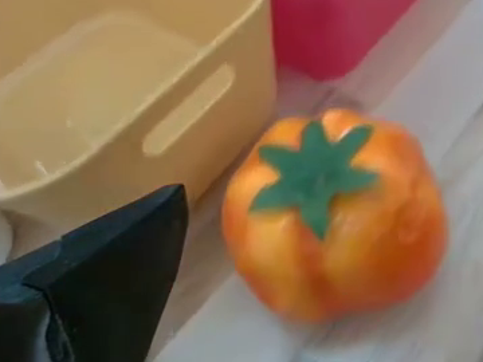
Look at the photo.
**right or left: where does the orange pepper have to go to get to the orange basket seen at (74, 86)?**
Left

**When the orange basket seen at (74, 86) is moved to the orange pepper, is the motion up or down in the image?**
Down

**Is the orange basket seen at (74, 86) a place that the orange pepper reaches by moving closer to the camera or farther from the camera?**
Farther

